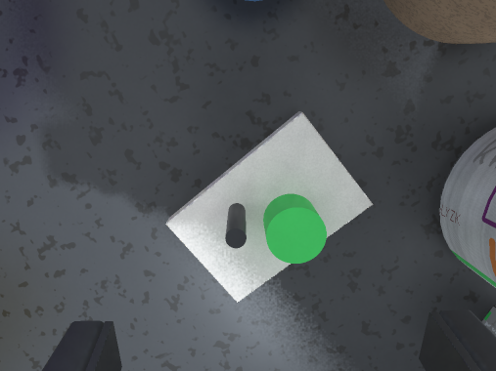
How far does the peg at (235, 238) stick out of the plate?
1.4 inches

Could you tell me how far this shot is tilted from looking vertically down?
12 deg

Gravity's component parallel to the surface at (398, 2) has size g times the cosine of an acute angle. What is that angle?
5 deg

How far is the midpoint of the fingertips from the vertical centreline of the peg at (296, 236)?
0.7 inches

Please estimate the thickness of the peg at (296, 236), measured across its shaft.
0.9 inches

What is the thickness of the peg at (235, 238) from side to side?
0.3 inches

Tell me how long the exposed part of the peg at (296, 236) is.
0.9 inches

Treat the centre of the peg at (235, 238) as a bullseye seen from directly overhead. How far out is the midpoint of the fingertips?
0.8 inches

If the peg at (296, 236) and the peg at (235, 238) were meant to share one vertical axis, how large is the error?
0.9 inches

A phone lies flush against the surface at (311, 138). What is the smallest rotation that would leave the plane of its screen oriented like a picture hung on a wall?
90 deg

